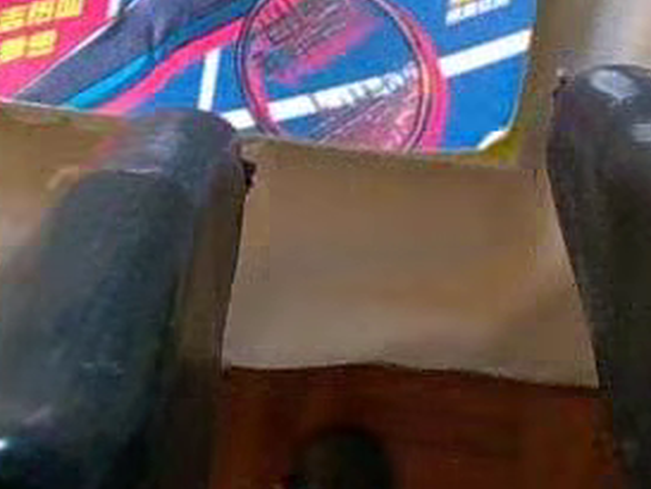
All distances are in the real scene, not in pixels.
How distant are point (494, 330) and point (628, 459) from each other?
169 mm

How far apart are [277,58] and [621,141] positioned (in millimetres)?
148

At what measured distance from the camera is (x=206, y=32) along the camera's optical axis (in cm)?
22.5

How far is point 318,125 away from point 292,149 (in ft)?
0.058

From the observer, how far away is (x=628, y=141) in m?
0.080

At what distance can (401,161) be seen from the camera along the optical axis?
0.229 m

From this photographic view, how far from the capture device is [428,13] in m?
0.214

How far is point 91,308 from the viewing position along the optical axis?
6.2cm

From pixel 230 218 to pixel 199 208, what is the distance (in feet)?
0.041

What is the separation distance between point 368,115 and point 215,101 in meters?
0.036

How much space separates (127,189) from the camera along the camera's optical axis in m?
0.073

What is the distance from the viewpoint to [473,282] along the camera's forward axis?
24.2 centimetres

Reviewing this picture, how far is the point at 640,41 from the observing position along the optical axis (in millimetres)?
216

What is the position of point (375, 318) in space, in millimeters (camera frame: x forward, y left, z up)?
(254, -13, -19)

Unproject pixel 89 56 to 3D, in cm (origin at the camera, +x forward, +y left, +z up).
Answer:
(22.9, 5.6, 4.5)

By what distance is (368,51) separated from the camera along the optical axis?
21.7cm

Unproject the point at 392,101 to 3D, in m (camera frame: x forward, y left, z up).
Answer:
(0.214, -0.015, 0.032)

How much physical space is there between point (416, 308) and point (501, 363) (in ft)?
0.096
